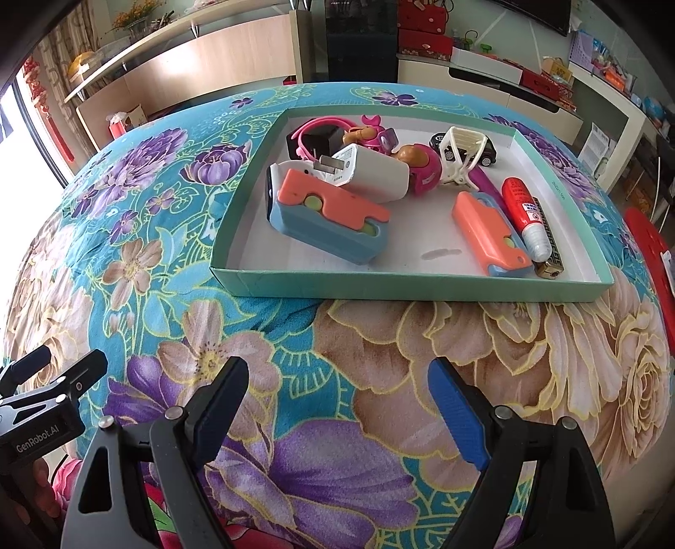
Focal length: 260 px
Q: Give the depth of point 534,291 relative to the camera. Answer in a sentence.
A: It's roughly 5.0 inches from the lens.
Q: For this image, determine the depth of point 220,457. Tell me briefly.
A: Depth: 4.2 inches.
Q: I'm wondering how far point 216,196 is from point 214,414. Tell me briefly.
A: Roughly 7.9 inches.
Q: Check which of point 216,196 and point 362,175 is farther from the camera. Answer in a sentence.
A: It would be point 216,196.
